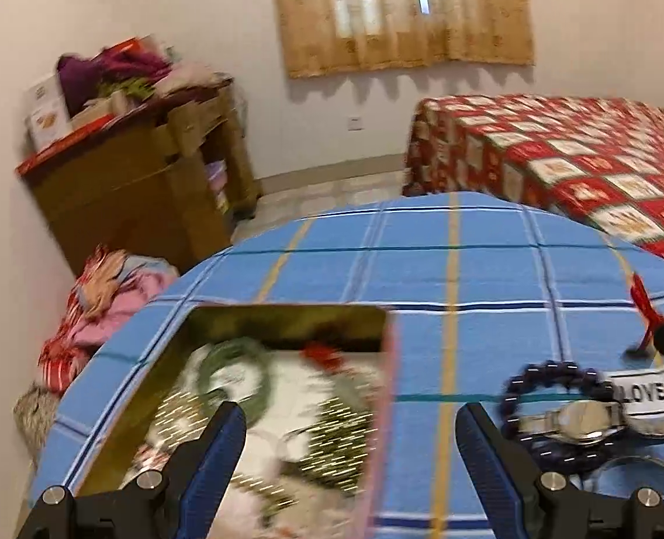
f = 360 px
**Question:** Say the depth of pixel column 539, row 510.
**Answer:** 5.6 centimetres

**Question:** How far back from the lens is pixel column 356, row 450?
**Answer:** 17.8 centimetres

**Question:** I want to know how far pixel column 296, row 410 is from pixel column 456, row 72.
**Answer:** 230.0 centimetres

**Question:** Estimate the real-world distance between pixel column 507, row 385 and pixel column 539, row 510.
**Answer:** 14.9 centimetres

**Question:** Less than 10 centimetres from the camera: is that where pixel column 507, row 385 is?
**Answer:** no

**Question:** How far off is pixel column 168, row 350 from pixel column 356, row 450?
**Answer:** 14.2 centimetres

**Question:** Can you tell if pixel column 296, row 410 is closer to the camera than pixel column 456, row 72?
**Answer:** yes

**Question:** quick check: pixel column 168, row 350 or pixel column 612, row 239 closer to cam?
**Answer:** pixel column 168, row 350

